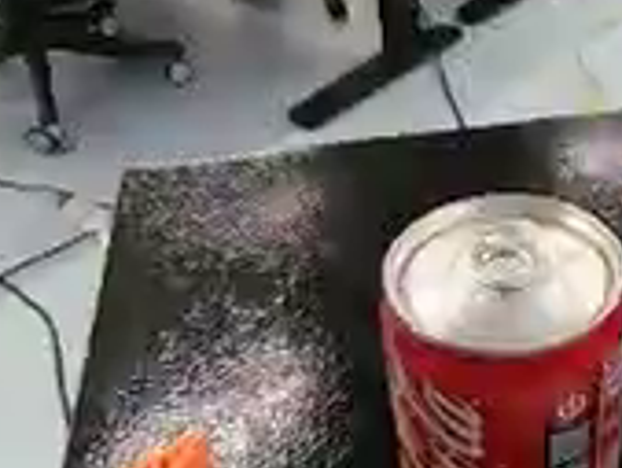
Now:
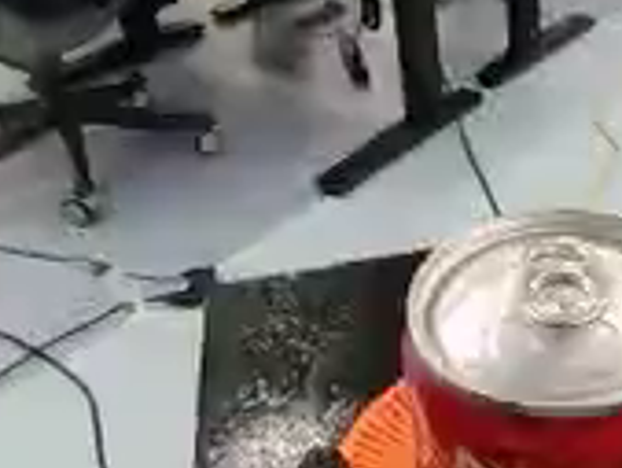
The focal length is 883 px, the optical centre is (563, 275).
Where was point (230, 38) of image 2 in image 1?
out of view
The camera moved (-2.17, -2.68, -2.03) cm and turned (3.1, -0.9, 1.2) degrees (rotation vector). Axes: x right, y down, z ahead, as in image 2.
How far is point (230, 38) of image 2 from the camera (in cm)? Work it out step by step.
In image 1: out of view, so can't triangulate
Estimated depth ≈ 282.2 cm
